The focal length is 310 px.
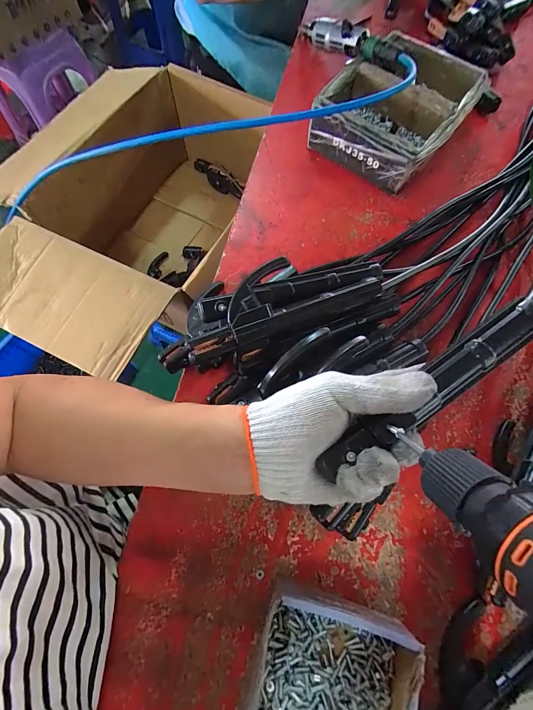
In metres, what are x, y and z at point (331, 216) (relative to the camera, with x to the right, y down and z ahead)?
(0.097, -0.206, 0.464)

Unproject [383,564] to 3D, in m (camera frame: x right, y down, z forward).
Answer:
(0.117, 0.209, 0.311)

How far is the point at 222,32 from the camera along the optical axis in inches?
27.43

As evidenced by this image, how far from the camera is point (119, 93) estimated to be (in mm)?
748

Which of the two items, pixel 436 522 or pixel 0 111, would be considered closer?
pixel 436 522

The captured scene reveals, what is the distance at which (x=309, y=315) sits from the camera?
0.296 metres

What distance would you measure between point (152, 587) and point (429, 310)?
0.438 meters

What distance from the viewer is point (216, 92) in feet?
2.203

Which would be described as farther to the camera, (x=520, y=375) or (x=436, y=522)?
(x=520, y=375)

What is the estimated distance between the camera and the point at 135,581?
300 millimetres

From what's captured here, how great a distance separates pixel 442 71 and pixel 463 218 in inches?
9.96

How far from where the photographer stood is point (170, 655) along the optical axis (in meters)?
0.281

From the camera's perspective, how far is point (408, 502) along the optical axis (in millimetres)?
331

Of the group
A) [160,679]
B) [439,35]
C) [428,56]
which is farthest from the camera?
[439,35]

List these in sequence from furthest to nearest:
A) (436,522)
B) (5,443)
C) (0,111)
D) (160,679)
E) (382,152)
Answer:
(0,111) > (382,152) > (436,522) > (160,679) > (5,443)

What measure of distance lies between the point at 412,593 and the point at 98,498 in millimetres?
347

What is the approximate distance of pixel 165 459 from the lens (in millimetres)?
245

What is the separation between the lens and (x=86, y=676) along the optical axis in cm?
25.1

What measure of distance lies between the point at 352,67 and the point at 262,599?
0.721 metres

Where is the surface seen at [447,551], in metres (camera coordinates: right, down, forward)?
(0.184, 0.199, 0.315)

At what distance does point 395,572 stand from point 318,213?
45.7 centimetres

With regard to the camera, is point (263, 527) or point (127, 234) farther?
point (127, 234)

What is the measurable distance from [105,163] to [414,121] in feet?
1.961
